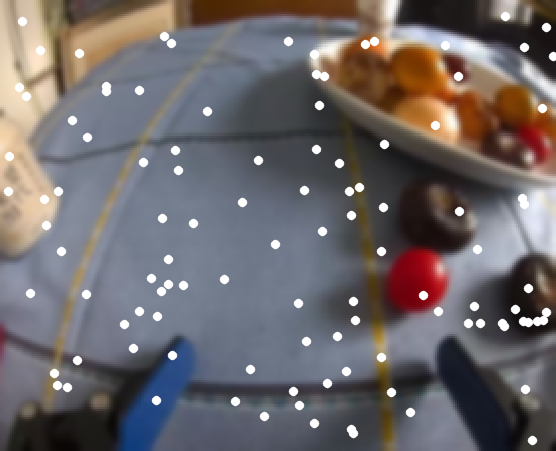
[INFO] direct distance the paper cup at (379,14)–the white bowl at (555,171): 35 cm.
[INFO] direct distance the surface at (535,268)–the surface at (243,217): 16 cm.
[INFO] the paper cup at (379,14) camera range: 35 cm.
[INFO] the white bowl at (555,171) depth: 16 cm.
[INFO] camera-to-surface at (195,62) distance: 33 cm.
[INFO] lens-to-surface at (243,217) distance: 16 cm.
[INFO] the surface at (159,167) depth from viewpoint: 19 cm.
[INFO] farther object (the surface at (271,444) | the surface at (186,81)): The surface at (186,81).
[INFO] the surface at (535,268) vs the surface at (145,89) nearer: The surface at (535,268).
